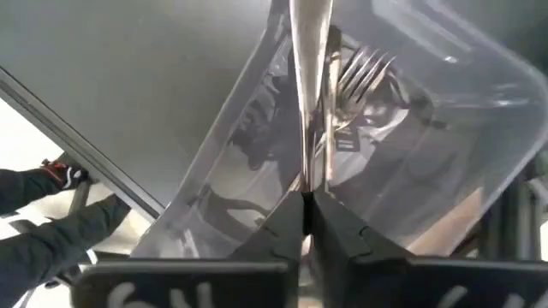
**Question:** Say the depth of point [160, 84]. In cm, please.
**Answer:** Its depth is about 21.0 cm.

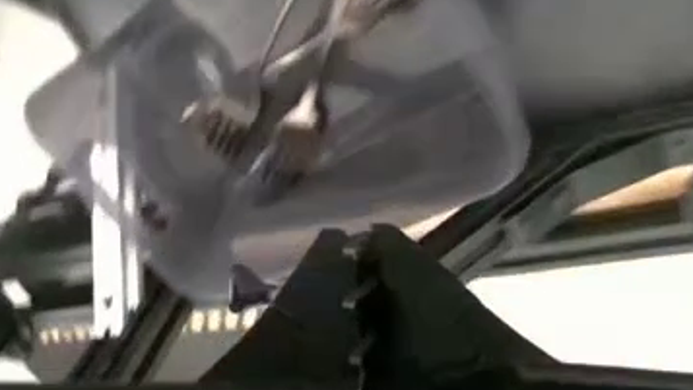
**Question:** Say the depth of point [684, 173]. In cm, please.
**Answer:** Its depth is about 28.8 cm.

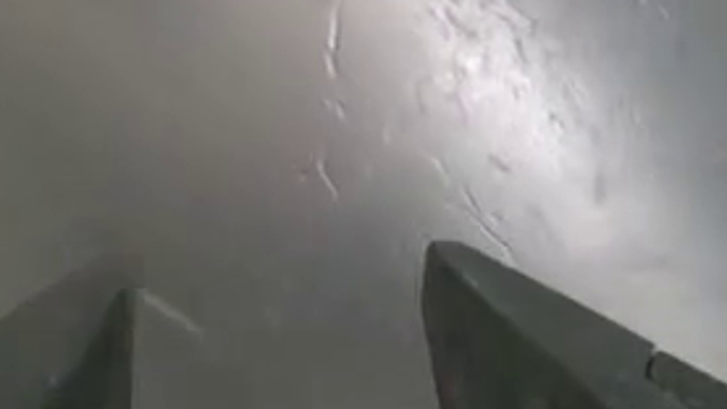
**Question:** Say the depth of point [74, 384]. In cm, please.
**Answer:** Its depth is about 7.1 cm.

